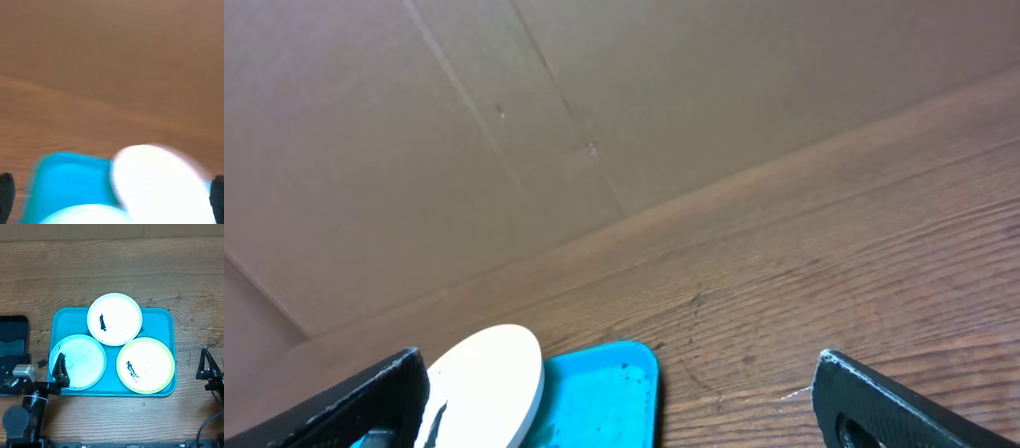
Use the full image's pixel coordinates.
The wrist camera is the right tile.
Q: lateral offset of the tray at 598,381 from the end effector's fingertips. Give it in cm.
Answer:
Left by 2.0 centimeters.
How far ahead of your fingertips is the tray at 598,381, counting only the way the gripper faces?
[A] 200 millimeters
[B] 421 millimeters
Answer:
[A] 200 millimeters
